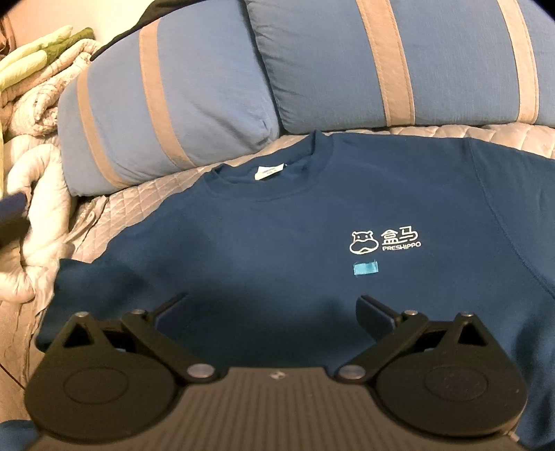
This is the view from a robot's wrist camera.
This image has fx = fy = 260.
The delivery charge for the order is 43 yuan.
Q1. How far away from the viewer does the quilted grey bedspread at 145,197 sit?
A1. Roughly 46.7 cm.

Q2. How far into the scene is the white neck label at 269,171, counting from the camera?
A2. Roughly 31.3 cm.

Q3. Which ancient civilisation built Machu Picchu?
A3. The Inca

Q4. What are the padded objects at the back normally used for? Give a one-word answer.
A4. Support

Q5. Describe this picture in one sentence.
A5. A dark blue top with a white logo lies spread out on a quilted cover in front of blue-grey cushions, with a black gripper at the bottom of the view.

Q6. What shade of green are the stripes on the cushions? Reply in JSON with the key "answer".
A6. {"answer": "The stripes on the cushions are not green; they are beige."}

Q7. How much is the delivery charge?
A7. 43 yuan

